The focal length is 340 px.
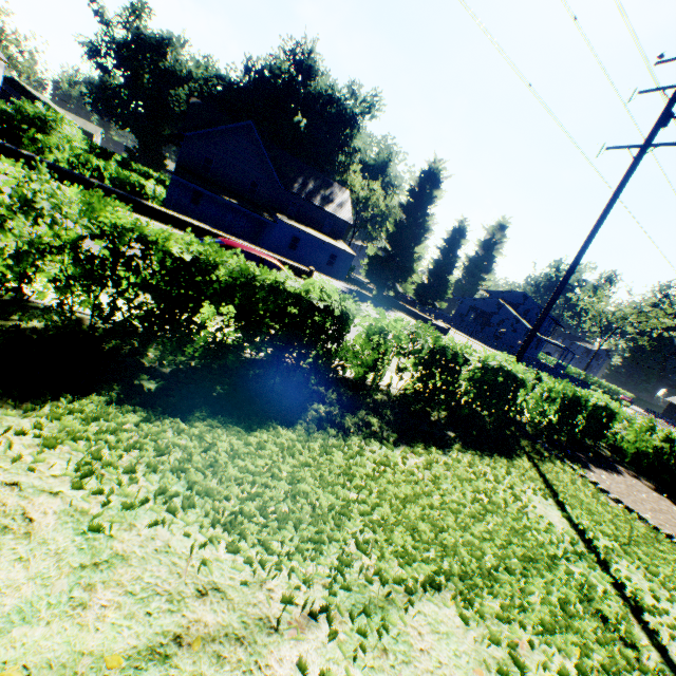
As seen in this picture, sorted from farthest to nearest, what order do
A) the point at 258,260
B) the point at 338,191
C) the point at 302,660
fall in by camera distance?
1. the point at 338,191
2. the point at 258,260
3. the point at 302,660

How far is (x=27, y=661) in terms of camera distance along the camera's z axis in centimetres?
168

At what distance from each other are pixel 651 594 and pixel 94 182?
22.9 metres

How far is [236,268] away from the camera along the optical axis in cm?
525

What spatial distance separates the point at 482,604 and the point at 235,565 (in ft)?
7.86

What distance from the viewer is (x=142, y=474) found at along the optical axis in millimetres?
2982

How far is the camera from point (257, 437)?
4152 millimetres

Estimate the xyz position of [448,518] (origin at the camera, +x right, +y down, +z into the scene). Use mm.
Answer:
(1393, 2273, 4266)

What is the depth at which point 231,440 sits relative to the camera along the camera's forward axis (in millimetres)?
3844

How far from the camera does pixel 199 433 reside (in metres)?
3.74

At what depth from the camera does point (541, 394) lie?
31.9ft

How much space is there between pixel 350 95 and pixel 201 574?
6536 centimetres

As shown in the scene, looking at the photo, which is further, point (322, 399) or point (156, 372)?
point (322, 399)

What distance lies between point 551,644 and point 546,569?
113 cm

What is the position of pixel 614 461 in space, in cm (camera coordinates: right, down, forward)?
(1000, 445, 1223)

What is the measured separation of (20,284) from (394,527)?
5.02m

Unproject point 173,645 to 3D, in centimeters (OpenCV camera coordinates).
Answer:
(-96, 180, 198)

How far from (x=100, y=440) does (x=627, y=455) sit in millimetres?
15976

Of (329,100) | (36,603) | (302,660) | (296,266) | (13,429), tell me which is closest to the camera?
(36,603)

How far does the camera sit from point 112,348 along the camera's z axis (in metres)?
4.58

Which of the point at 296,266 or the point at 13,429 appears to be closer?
the point at 13,429

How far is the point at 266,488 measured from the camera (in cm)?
348

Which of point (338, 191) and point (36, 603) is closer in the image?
point (36, 603)
